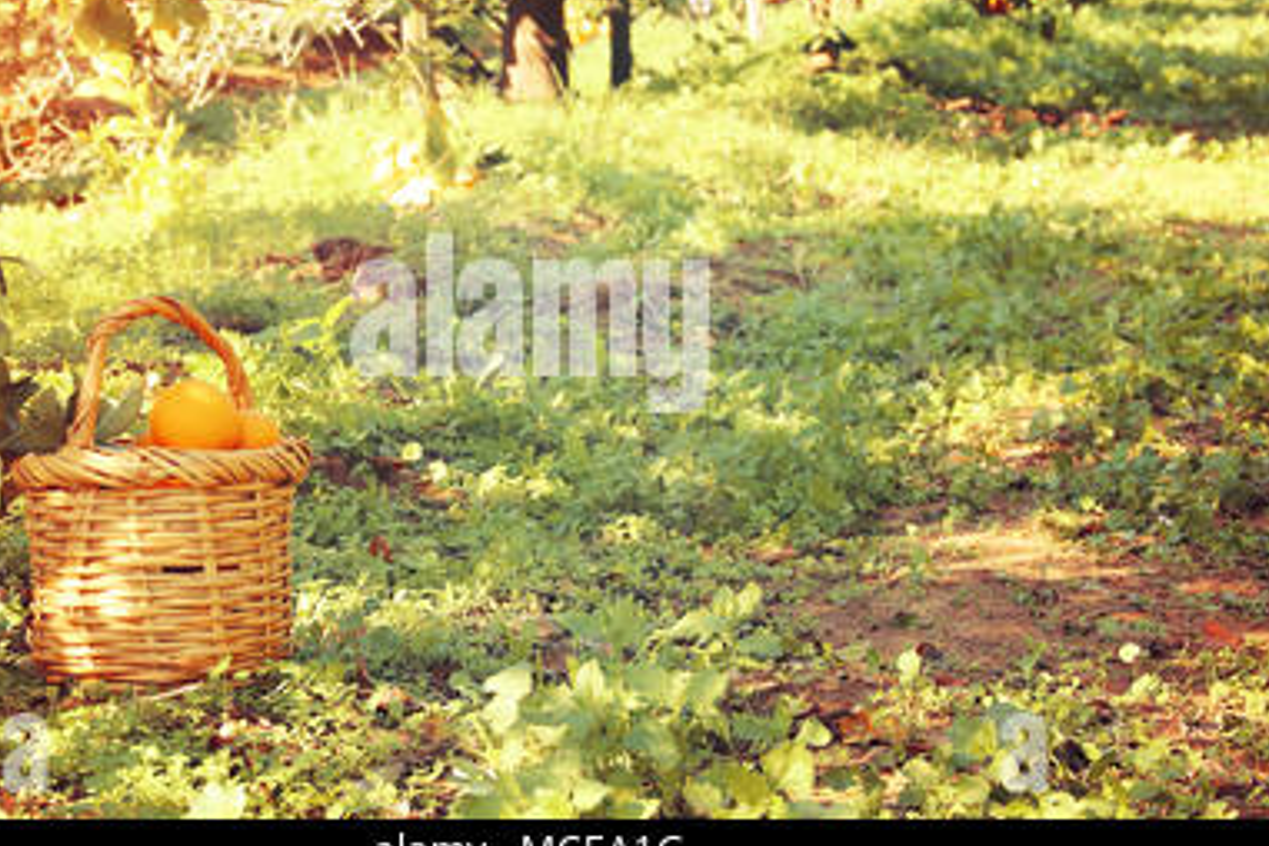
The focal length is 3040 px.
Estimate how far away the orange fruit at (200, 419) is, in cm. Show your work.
Opposite edges: (149, 415), (240, 415)
Real size ≈ 19.4 cm
Size in the image = 240 - 149 = 91 px
Depth = focal length · real size / size in the image = 3040 · 19.4 / 91 = 648.1 cm
